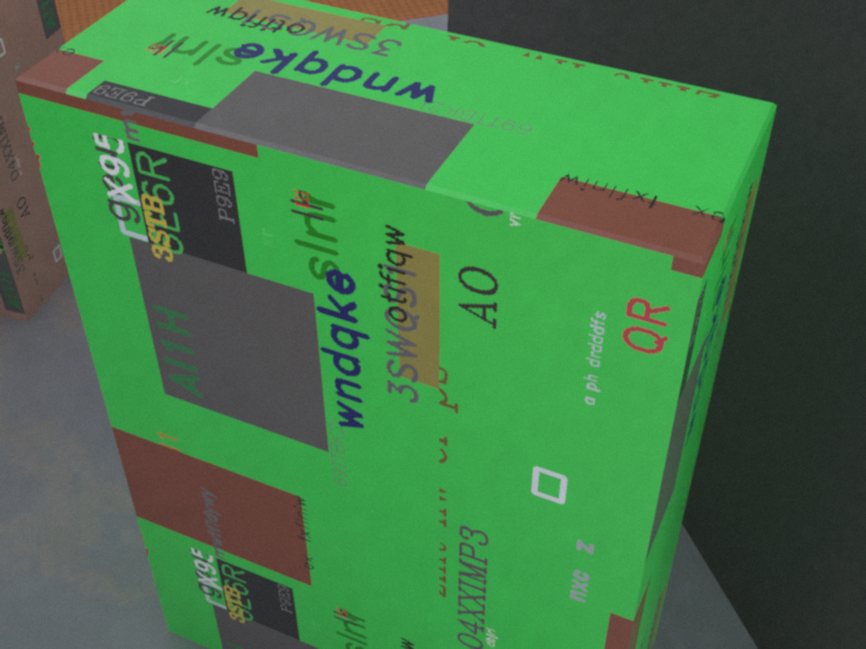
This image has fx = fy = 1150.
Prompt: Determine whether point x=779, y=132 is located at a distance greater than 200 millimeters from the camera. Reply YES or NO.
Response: YES

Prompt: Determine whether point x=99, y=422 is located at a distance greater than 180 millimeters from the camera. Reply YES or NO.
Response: YES

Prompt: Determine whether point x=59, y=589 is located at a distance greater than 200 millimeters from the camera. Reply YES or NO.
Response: YES

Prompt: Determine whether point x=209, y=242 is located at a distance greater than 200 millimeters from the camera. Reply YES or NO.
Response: YES

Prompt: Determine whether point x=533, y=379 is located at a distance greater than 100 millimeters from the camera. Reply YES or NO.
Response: YES

